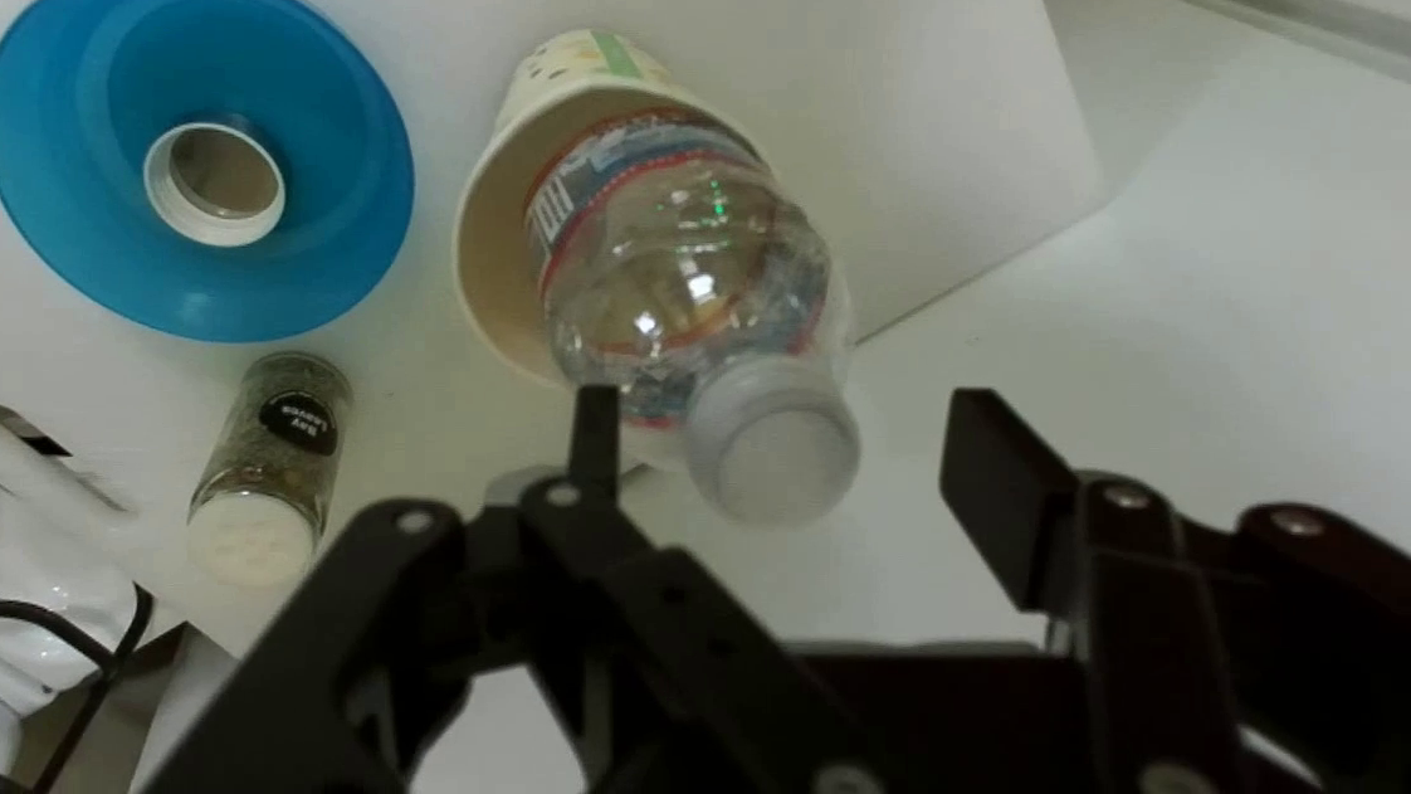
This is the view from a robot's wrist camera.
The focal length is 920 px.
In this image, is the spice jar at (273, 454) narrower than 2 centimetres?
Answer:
no
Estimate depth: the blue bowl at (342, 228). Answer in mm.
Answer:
Around 322 millimetres.
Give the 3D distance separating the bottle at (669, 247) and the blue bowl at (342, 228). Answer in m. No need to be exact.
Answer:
Around 0.18 metres.
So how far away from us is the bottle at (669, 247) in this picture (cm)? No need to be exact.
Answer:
Approximately 18 centimetres.
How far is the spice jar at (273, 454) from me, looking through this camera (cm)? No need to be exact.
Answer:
About 31 centimetres.
